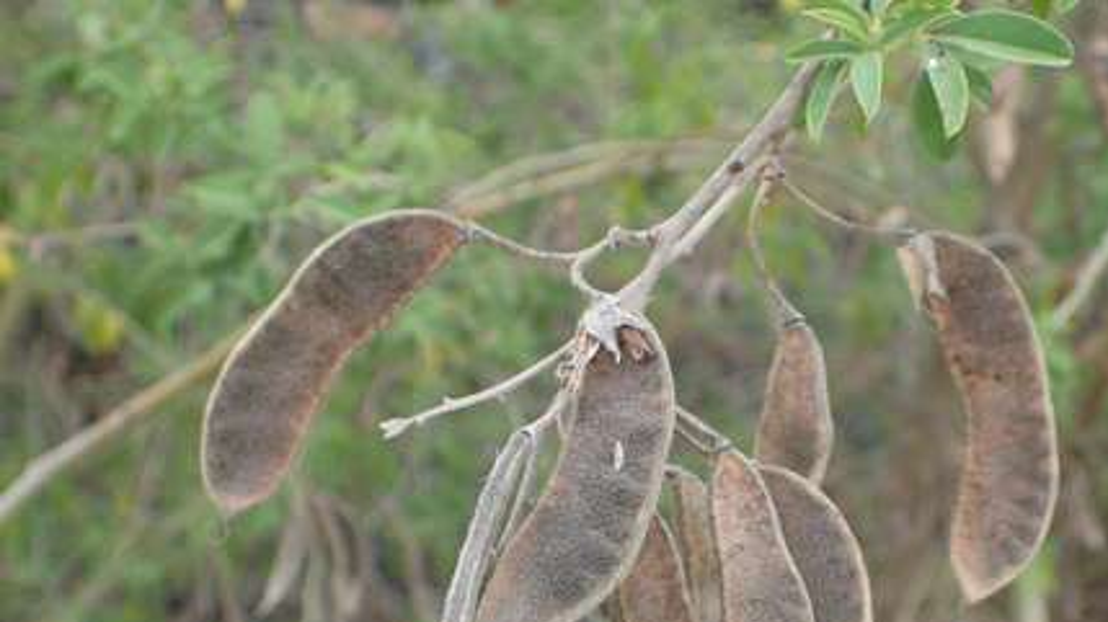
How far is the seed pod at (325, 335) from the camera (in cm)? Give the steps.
Opposite edges: (434, 210), (212, 503)
True size ≈ 4.8 cm
Size in pixels = sqrt((434 - 212)^2 + (503 - 210)^2) = 368 px
Focal length ≈ 3480 px
Depth = focal length * true size / size in pixels = 3480 * 4.8 / 368 = 45.4 cm
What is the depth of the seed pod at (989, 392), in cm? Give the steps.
Opposite edges: (940, 231), (1001, 589)
True size ≈ 4.8 cm
Size in pixels = sqrt((1001 - 940)^2 + (589 - 231)^2) = 363 px
Depth = focal length * true size / size in pixels = 3480 * 4.8 / 363 = 46.0 cm
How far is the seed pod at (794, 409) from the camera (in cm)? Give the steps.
Opposite edges: (801, 316), (769, 464)
True size ≈ 2.0 cm
Size in pixels = sqrt((801 - 769)^2 + (464 - 316)^2) = 151 px
Depth = focal length * true size / size in pixels = 3480 * 2.0 / 151 = 46.1 cm
